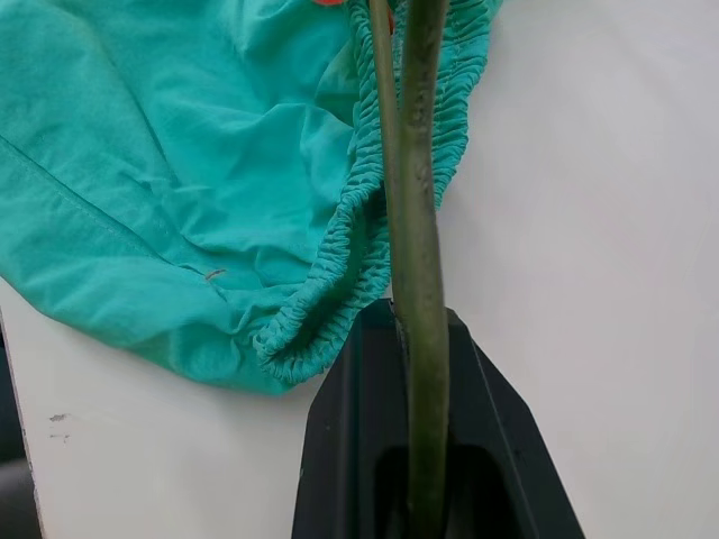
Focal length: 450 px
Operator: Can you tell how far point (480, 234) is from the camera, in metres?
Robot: 0.160 m
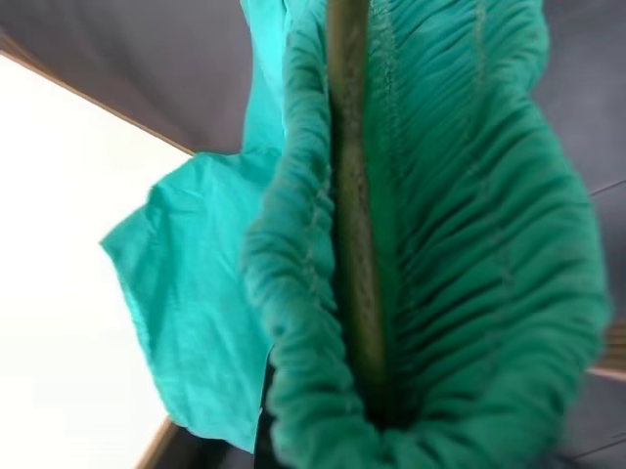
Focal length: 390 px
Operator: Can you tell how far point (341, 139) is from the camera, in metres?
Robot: 0.073 m
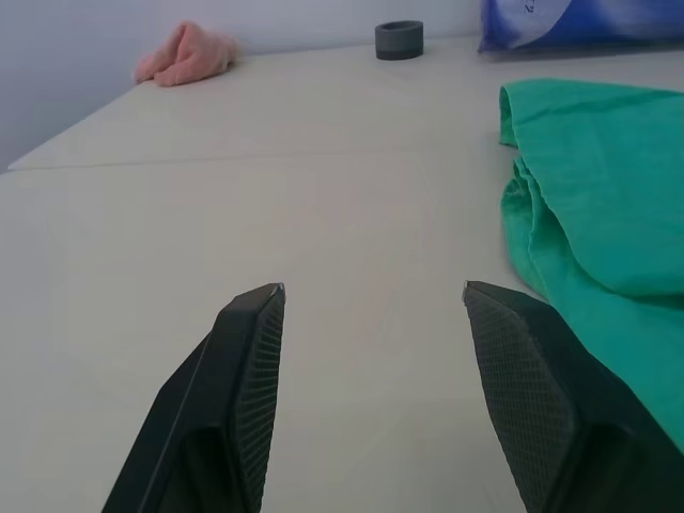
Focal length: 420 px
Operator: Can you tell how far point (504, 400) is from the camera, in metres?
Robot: 0.079 m
